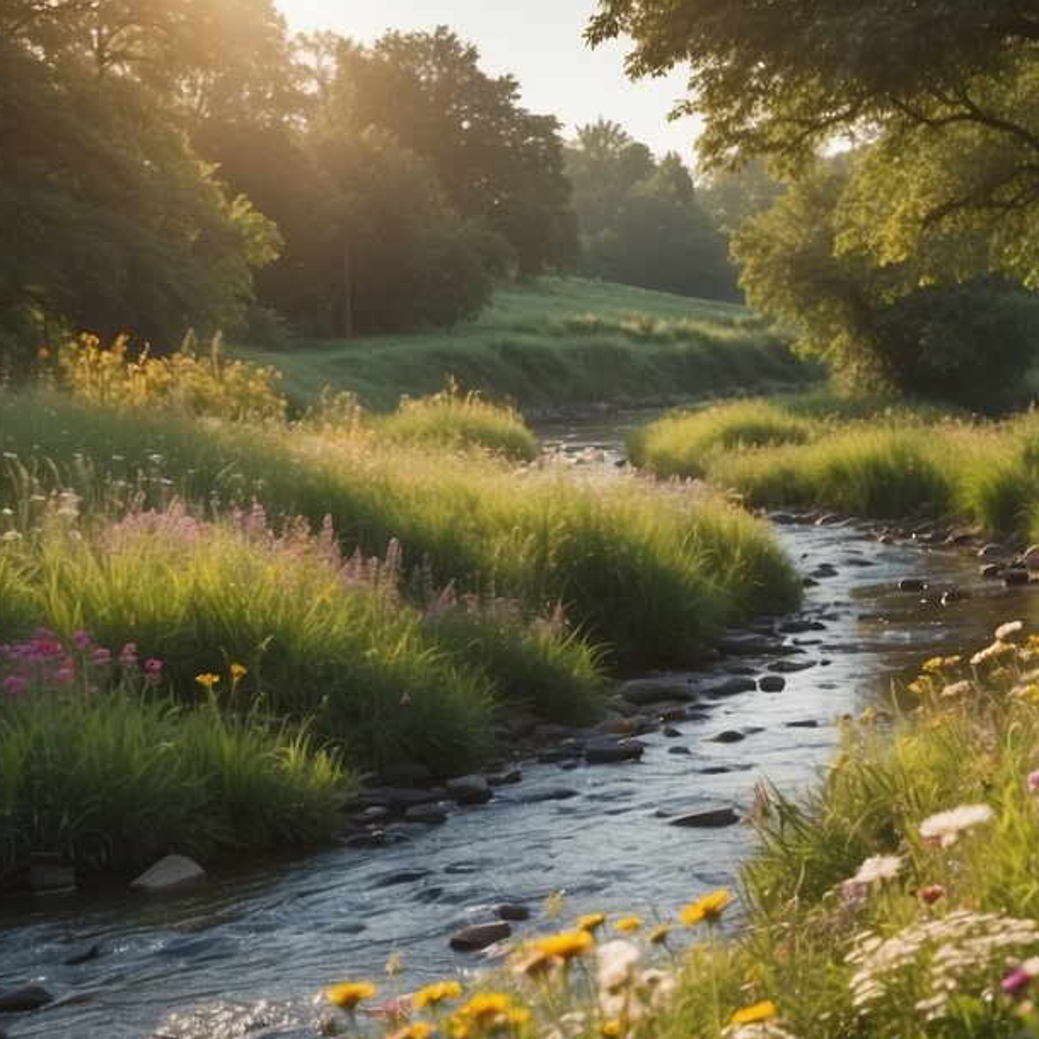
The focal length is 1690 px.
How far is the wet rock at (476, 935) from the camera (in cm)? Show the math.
Edges: (449, 943), (512, 929)
Physical size ≈ 26.1 cm
Apparent size = √((512 - 449)² + (943 - 929)²) = 65 px
Distance from the camera = focal length · physical size / apparent size = 1690 · 26.1 / 65 = 678.6 cm
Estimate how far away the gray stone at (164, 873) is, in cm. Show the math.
Edges: (130, 884), (201, 865)
Physical size ≈ 35.0 cm
Apparent size = √((201 - 130)² + (884 - 865)²) = 73 px
Distance from the camera = focal length · physical size / apparent size = 1690 · 35.0 / 73 = 810.3 cm
